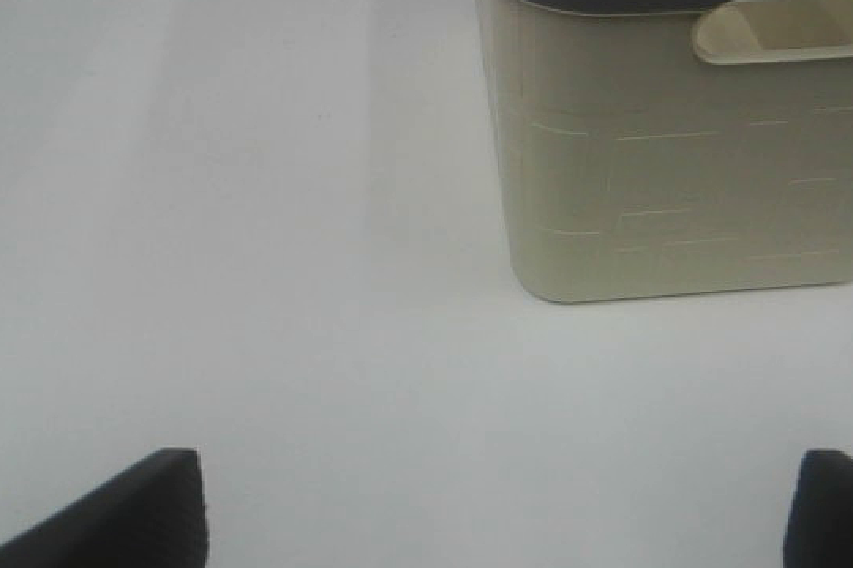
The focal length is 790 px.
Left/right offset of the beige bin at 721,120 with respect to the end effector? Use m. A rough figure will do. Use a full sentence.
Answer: The horizontal offset in the image from the tool tip to the beige bin at 721,120 is 0.10 m right.
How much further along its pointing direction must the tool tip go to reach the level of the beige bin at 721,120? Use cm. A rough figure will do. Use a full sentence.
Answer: In the gripper's forward direction, the gap from the tips to the beige bin at 721,120 measures 25 cm.
